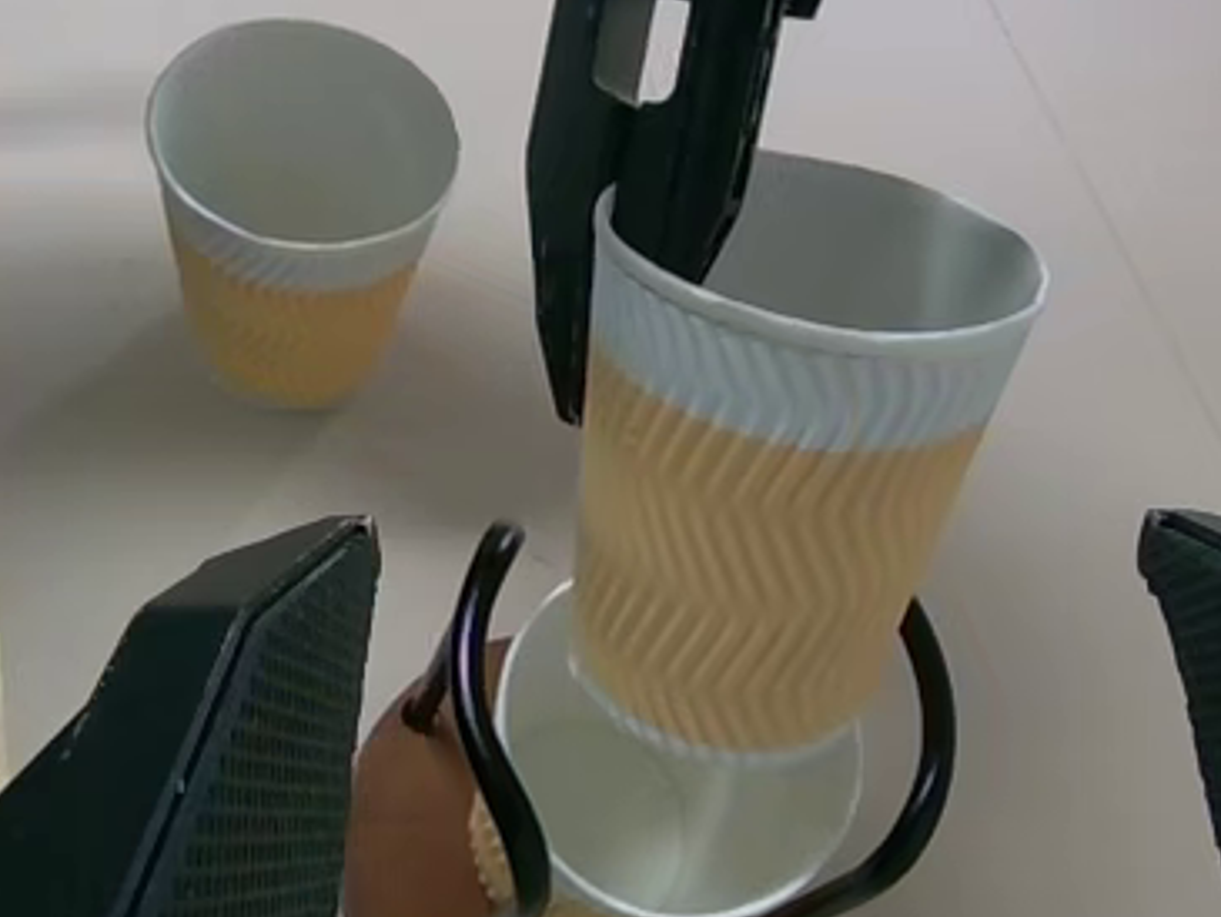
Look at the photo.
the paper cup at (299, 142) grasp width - 66mm.
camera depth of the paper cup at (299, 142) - 347mm.
